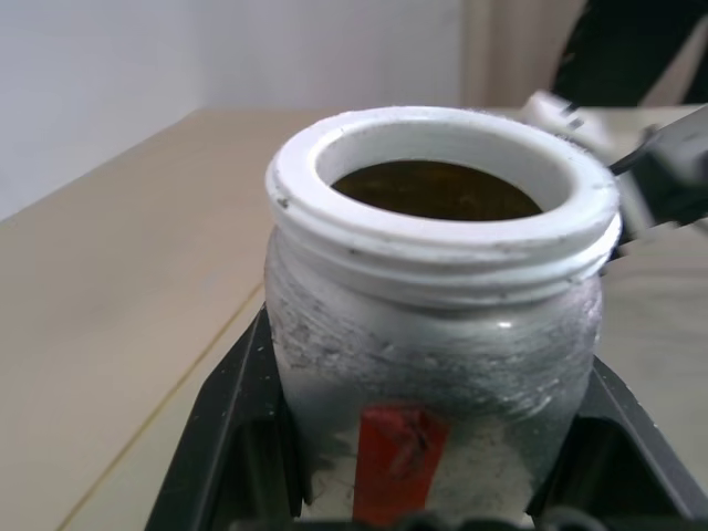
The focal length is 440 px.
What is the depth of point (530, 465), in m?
0.06
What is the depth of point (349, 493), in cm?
6.3
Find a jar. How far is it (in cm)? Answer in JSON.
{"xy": [436, 340], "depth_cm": 5.2}
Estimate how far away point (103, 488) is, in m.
0.24
